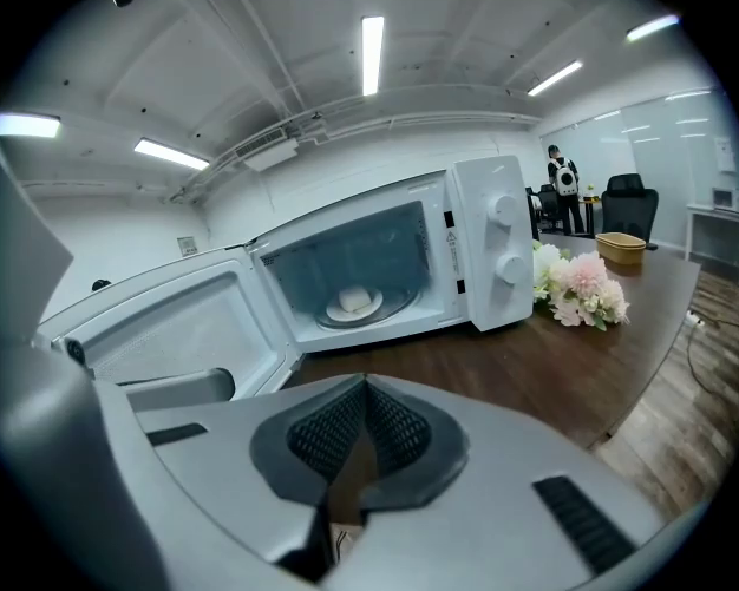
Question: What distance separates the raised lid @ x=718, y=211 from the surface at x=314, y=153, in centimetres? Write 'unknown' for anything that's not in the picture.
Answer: unknown

